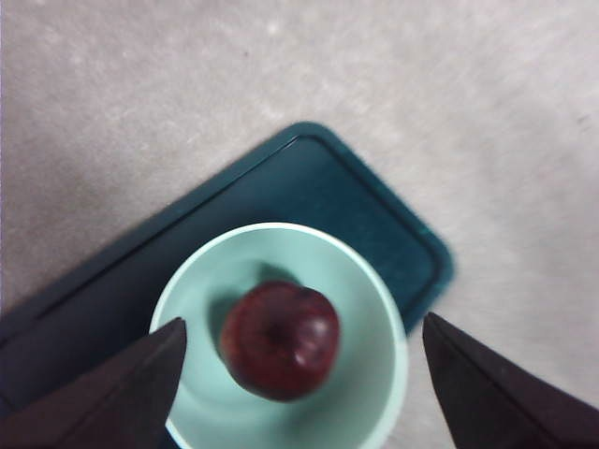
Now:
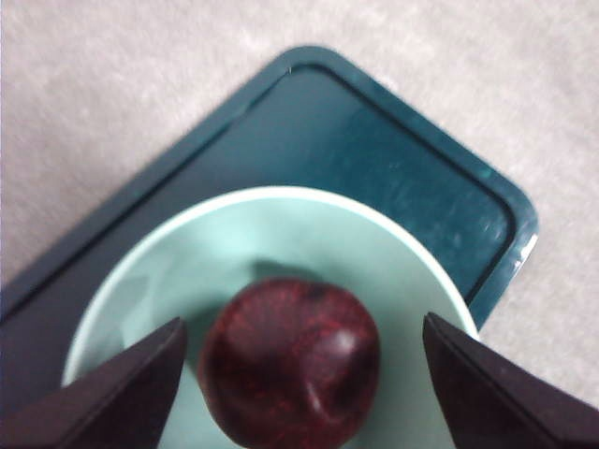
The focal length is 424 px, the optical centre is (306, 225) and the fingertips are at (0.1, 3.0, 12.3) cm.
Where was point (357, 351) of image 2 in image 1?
[328, 331]
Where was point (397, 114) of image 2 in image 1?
[367, 180]
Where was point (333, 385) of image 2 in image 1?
[312, 349]
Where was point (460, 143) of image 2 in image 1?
[408, 208]
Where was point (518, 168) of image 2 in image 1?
[447, 230]
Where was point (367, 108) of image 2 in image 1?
[346, 173]
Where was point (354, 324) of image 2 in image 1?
[326, 315]
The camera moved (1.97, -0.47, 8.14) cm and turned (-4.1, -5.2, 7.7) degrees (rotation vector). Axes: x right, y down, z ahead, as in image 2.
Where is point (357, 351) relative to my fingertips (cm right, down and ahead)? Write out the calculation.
Match in image 1: (328, 331)
Lens distortion: small
Without the rotation = (328, 331) rotated by (4.1, 5.2, -7.7) degrees = (378, 294)
Parallax in y = 294 - 351 = -57 px
Pixels from centre = 294 - 225 = 69 px
Depth = (focal length · move down - pixels from centre · move ahead) / parallax = (424 · (-0.47) - 69 · 8.14) / (-57) = (-199.28 - 561.66) / (-57) = -760.94 / (-57) = 13.3 cm
Right of the camera = (x - centre x) · depth / focal length = (357 - 306) · 13.3 / 424 = 1.6 cm
Down from the camera = (y - centre y) · depth / focal length = (351 - 225) · 13.3 / 424 = 4.0 cm
Offset = (right, down, depth) - fingertips = (1.6, 4.0, 13.3) - (0.1, 3.0, 12.3) = (1.5, 1.0, 1.0) cm
Between the fingers? maybe
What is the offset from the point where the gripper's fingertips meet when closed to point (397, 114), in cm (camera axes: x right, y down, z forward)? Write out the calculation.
Match in image 1: (367, 180)
Lens distortion: small
Without the rotation = (367, 180) rotated by (4.1, 5.2, -7.7) degrees = (399, 137)
Parallax in y = 137 - 114 = 23 px
Pixels from centre = 137 - 225 = -88 px
Depth = (focal length · move down - pixels from centre · move ahead) / parallax = (424 · (-0.47) - (-88) · 8.14) / 23 = (-199.28 - (-716.32)) / 23 = 517.04 / 23 = 22.5 cm
Right of the camera = (x - centre x) · depth / focal length = (397 - 306) · 22.5 / 424 = 4.8 cm
Down from the camera = (y - centre y) · depth / focal length = (114 - 225) · 22.5 / 424 = -5.9 cm
Offset = (right, down, depth) - fingertips = (4.8, -5.9, 22.5) - (0.1, 3.0, 12.3) = (4.7, -8.9, 10.2) cm
Between the fingers? no
